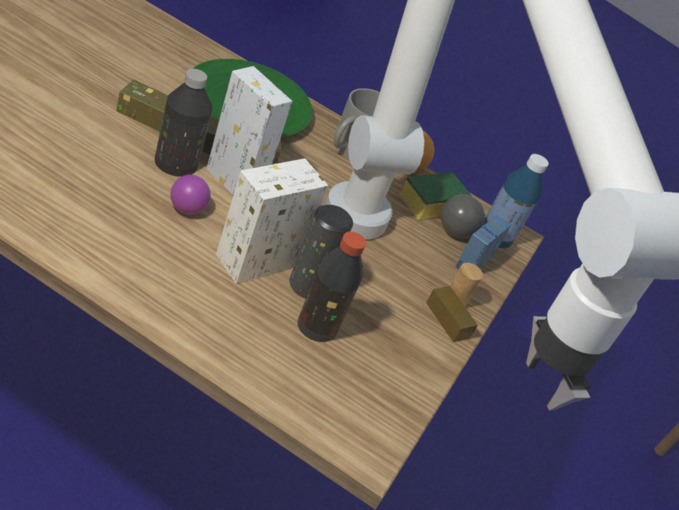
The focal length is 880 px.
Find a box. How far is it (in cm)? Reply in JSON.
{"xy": [247, 126], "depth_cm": 125.1}
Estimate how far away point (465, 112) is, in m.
3.258
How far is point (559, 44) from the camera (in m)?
0.863
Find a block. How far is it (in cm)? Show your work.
Pixel: (451, 314)
Opposite edges: (434, 289), (468, 338)
Size in the image = sqrt((468 - 434)**2 + (338 - 289)**2) = 60 px
True size ~ 8.4 cm
Distance = focal length * true size / size in the image = 880 * 8.4 / 60 = 123.2 cm
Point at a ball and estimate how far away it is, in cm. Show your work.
Pixel: (462, 216)
Opposite edges: (446, 231), (477, 200)
Size in the image = sqrt((477 - 446)**2 + (231 - 200)**2) = 44 px
True size ~ 6.7 cm
Distance = focal length * true size / size in the image = 880 * 6.7 / 44 = 134.0 cm
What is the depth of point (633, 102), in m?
3.755
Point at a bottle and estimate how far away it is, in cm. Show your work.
Pixel: (333, 290)
Opposite edges: (314, 277), (354, 294)
Size in the image = sqrt((354 - 314)**2 + (294 - 277)**2) = 43 px
True size ~ 5.5 cm
Distance = focal length * true size / size in the image = 880 * 5.5 / 43 = 112.6 cm
